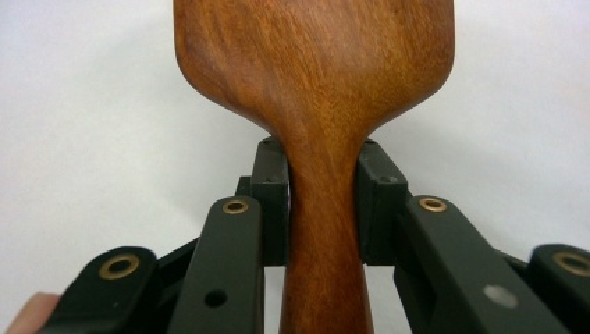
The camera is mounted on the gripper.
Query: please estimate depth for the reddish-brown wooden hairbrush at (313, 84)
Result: about 7.6 cm
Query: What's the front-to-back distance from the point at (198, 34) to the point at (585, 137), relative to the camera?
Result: about 9.1 cm
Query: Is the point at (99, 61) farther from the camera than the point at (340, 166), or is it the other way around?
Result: the point at (99, 61)
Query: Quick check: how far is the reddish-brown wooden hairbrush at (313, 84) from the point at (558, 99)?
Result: about 18.6 cm
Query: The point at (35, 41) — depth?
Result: about 26.0 cm
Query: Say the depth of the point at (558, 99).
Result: about 17.9 cm
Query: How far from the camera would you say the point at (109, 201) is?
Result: about 16.8 cm
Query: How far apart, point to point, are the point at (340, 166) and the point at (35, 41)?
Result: about 31.4 cm
